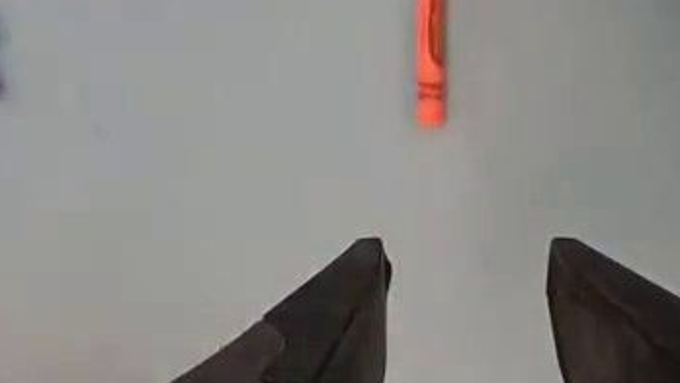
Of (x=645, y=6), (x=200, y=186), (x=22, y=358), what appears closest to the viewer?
(x=645, y=6)

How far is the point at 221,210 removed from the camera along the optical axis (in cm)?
26.0

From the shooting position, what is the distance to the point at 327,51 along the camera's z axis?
238mm

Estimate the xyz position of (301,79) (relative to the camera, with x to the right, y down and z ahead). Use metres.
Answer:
(-0.014, -0.043, 0.243)

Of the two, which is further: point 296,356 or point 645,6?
point 645,6

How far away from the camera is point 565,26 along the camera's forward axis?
207 millimetres

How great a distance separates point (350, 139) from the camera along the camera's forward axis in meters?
0.238

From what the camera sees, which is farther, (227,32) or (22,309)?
(22,309)

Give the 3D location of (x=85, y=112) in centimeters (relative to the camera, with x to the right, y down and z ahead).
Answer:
(-10.7, -3.4, 27.9)

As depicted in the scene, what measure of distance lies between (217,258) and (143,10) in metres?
0.106

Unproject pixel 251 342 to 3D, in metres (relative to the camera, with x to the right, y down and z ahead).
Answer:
(-0.010, 0.017, 0.072)

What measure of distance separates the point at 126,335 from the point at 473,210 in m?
0.158

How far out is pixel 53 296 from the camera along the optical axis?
11.52 inches

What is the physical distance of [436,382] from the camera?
0.234 m

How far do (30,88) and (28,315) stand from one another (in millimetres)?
100

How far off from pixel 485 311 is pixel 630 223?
59mm

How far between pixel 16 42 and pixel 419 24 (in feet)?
0.593

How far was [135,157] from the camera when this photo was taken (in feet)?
0.892

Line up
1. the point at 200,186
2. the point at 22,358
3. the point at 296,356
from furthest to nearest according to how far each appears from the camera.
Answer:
1. the point at 22,358
2. the point at 200,186
3. the point at 296,356

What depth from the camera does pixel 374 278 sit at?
0.296ft

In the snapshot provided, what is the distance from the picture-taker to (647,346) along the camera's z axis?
6.7 cm

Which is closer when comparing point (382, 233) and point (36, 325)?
point (382, 233)

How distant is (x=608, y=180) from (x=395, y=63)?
8.6 centimetres
